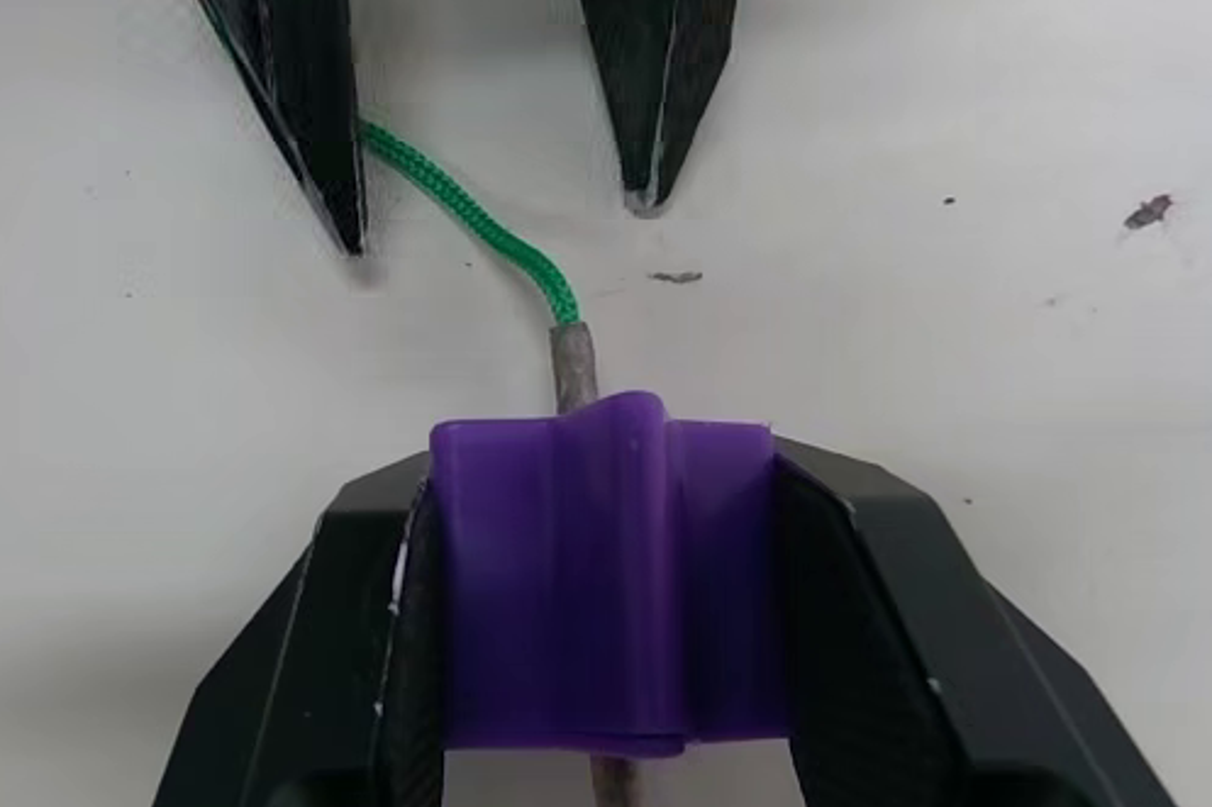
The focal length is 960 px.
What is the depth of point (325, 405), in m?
0.11
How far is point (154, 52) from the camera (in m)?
0.12
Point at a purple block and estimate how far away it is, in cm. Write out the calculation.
Location: (613, 627)
Endpoints: (599, 402), (617, 753)
Span in the image = sqrt((617 - 599)^2 + (753 - 402)^2) = 351 px
Actual span ≈ 2.8 cm
Distance from the camera = focal length * actual span / span in the image = 960 * 2.8 / 351 = 7.7 cm
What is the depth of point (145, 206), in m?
0.11
